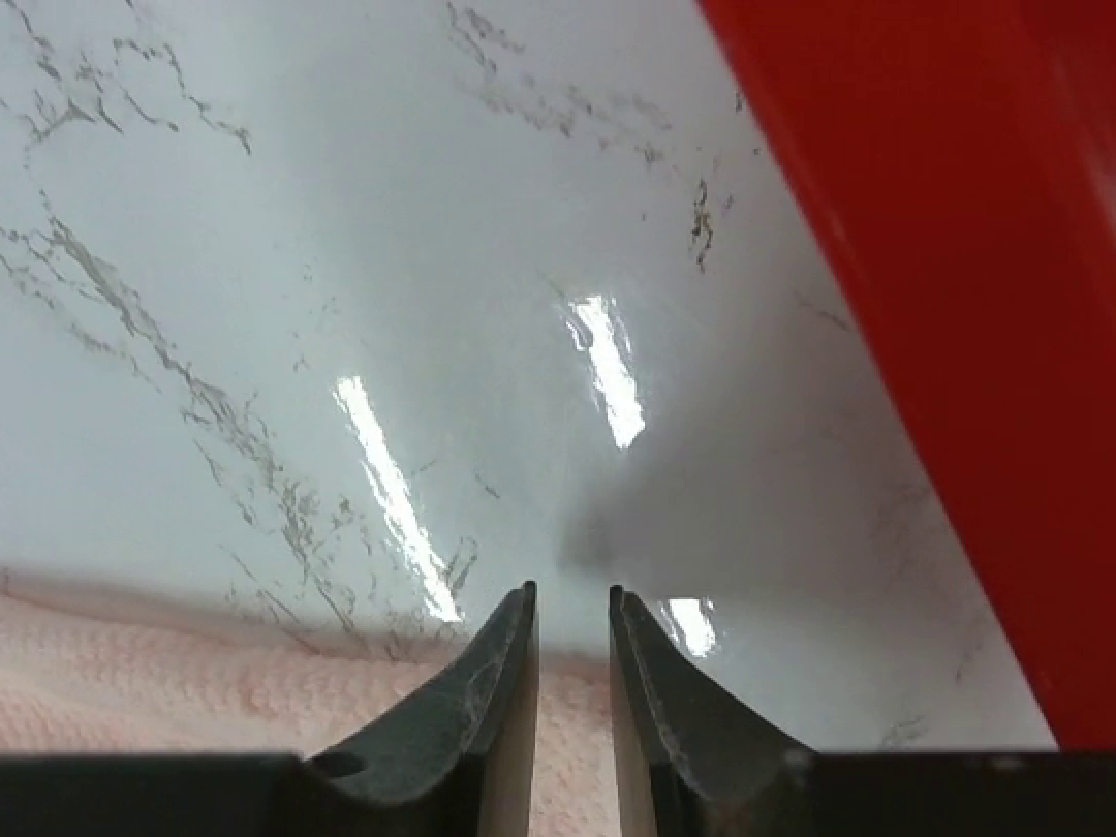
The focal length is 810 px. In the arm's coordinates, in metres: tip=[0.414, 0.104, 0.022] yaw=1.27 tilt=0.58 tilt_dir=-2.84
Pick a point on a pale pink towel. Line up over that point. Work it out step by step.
Pale pink towel: at (21, 676)
Going straight down, the gripper lands at: (591, 582)
Gap right in the image ≈ -0.175 m
Gap up in the image ≈ -0.061 m
Image right, in the arm's axes = (cos(yaw), sin(yaw)) = (cos(1.27), sin(1.27)) = (0.296, 0.955)
Image up, in the arm's axes = (-sin(yaw), cos(yaw)) = (-0.955, 0.296)
Move = gap right * image right + gap up * image up = -0.175 * (0.296, 0.955) + (-0.061) * (-0.955, 0.296) = (0.006, -0.185) m
Target = tip + move = (0.414, 0.104) + (0.006, -0.185) = (0.420, -0.081) m
Length of the move = sqrt(0.006^2 + (-0.185)^2) = 0.185 m
Already lined up (within 0.02 m)? 0.185 >= 0.02, so no
